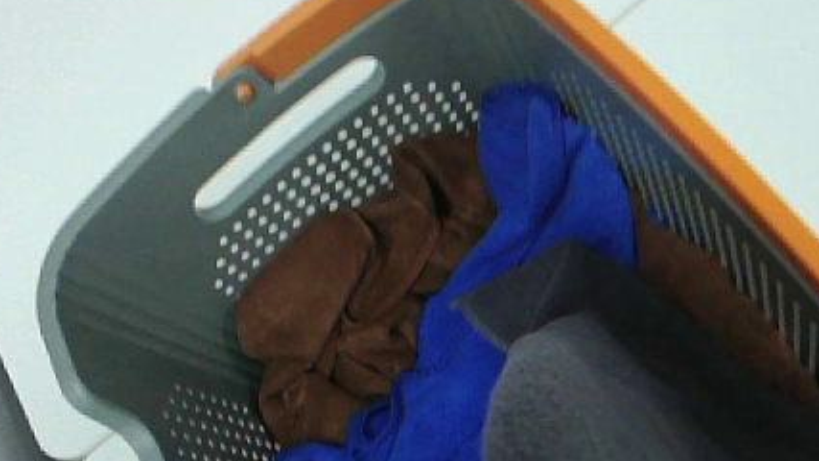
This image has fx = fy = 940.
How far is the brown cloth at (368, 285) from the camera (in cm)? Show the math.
Actual size ~ 17.6 cm
Endpoints: (259, 400), (480, 169)
Size in pixels = sqrt((480 - 259)**2 + (400 - 169)**2) = 320 px
Depth = focal length * actual size / size in pixels = 940 * 17.6 / 320 = 51.7 cm
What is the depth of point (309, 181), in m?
0.499
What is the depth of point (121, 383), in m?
0.436
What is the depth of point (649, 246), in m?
0.460
